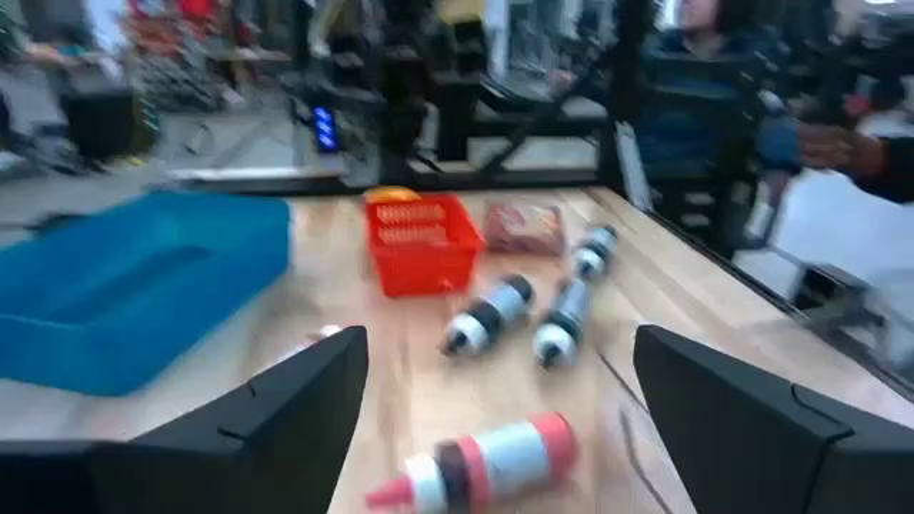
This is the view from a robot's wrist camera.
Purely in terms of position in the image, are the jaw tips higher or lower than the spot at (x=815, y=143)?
In the image, the jaw tips appear lower than the spot at (x=815, y=143).
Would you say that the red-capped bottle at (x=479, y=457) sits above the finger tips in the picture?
No.
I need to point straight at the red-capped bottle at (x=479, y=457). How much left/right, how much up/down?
For a straight-on approach to the red-capped bottle at (x=479, y=457), shift the end effector 0 in to the left and 5 in down.
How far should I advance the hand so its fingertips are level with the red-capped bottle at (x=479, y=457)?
The gripper's remaining advance to be level with the red-capped bottle at (x=479, y=457) is 4 in.
